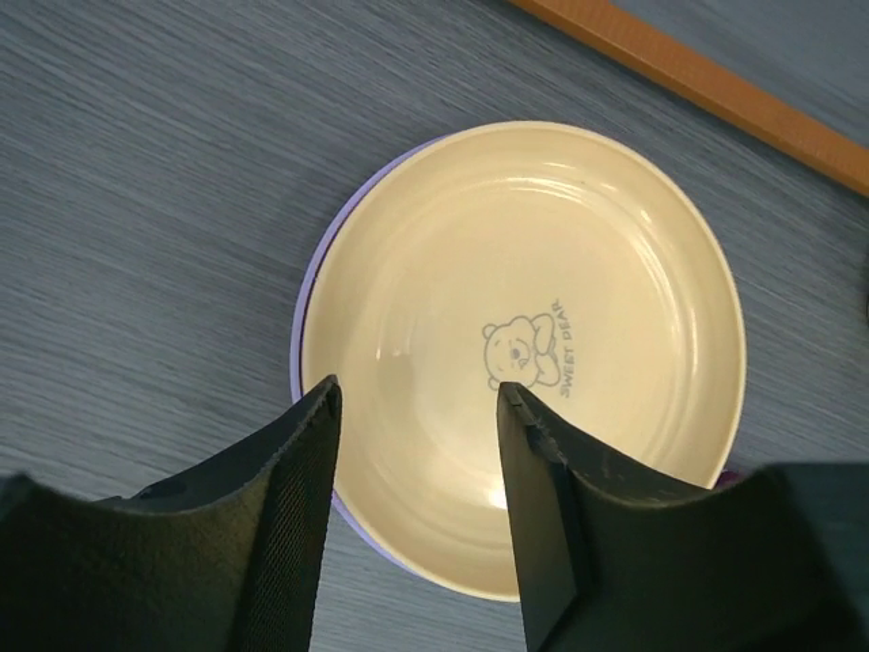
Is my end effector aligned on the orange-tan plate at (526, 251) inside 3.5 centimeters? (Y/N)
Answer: N.
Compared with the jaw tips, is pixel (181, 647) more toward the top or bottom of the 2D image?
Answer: Bottom.
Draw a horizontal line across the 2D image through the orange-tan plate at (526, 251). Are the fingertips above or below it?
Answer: Below.
